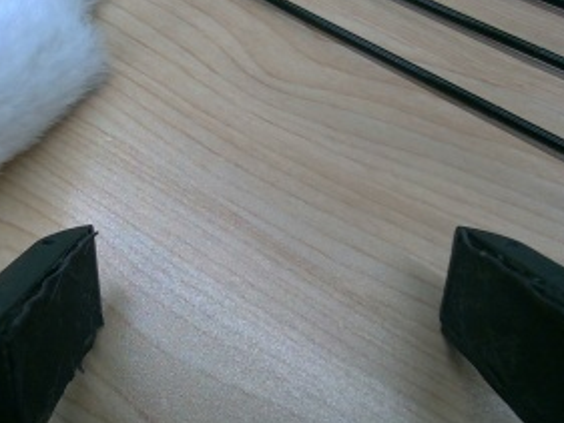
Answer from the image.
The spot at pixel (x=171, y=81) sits 14 centimeters from the camera.
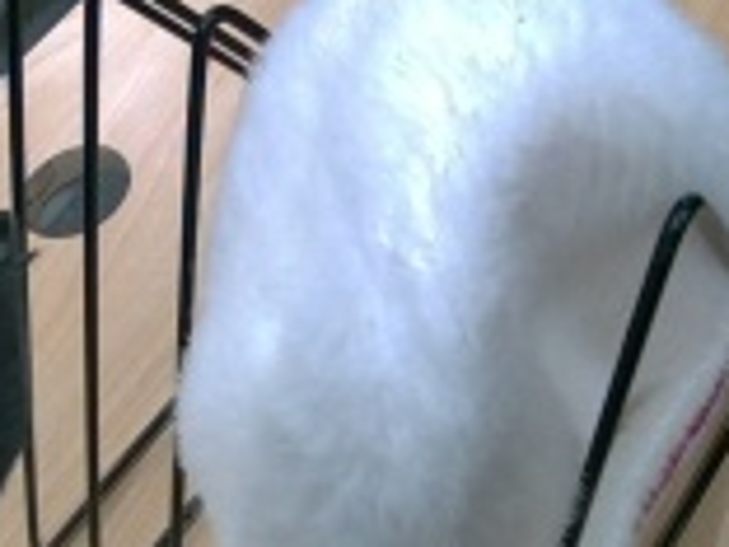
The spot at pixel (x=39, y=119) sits 44 centimeters from the camera.
